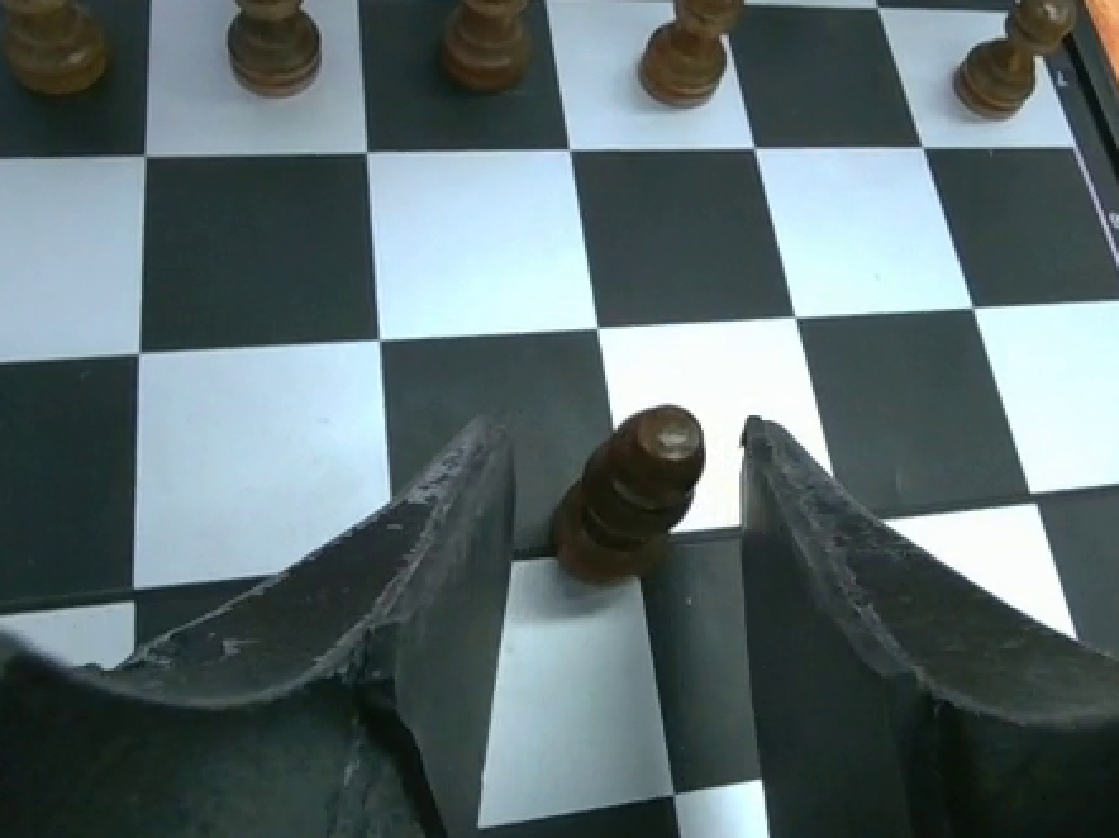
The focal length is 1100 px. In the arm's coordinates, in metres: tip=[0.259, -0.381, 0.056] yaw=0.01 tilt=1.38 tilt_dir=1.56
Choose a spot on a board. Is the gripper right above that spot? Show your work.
Board: at (6, 355)
Going straight down, the gripper lands at: (629, 442)
Gap right in the image ≈ -0.091 m
Gap up in the image ≈ 0.014 m
Image right, in the arm's axes = (cos(yaw), sin(yaw)) = (cos(0.01), sin(0.01)) = (1.000, 0.010)
Image up, in the arm's axes = (-sin(yaw), cos(yaw)) = (-0.010, 1.000)
Move = gap right * image right + gap up * image up = -0.091 * (1.000, 0.010) + 0.014 * (-0.010, 1.000) = (-0.091, 0.013) m
New position = tip + move = (0.259, -0.381) + (-0.091, 0.013) = (0.168, -0.368) m
Distance to move = sqrt((-0.091)^2 + 0.013^2) = 0.092 m
Lined up (within 0.02 m)? 0.092 >= 0.02, so no
